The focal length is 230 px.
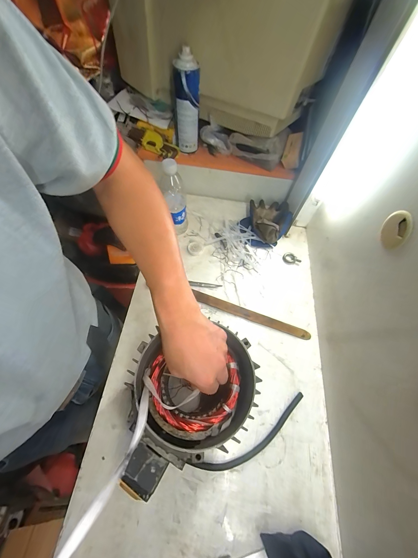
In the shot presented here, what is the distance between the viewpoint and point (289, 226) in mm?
651

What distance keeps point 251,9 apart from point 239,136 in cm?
24.0

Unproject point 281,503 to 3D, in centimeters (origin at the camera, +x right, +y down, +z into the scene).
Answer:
(13.1, 40.4, 40.8)

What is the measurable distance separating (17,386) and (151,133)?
2.249 ft

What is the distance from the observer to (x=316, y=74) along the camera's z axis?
516 millimetres

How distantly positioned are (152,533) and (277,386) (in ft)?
1.089

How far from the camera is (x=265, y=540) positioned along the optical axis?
371mm

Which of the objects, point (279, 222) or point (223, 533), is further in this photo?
point (279, 222)

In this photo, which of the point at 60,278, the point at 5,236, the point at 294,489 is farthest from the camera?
the point at 294,489

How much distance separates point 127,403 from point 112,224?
366 millimetres

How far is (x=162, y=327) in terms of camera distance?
284mm

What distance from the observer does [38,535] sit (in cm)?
63.3

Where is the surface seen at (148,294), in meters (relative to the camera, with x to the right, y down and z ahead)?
(-0.155, 0.040, 0.577)

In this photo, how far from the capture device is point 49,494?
809mm

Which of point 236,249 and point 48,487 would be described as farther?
point 48,487

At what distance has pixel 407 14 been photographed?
305 millimetres

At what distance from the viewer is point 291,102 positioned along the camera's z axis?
544 mm

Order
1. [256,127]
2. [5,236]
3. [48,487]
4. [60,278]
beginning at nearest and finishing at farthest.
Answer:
1. [5,236]
2. [60,278]
3. [256,127]
4. [48,487]

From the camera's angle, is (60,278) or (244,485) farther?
(244,485)

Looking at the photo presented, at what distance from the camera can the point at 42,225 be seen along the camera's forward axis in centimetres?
23.9

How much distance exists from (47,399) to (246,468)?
37.1 centimetres

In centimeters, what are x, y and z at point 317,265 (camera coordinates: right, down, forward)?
(29.4, -3.5, 61.1)

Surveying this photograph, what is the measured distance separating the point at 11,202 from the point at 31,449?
1.546 feet
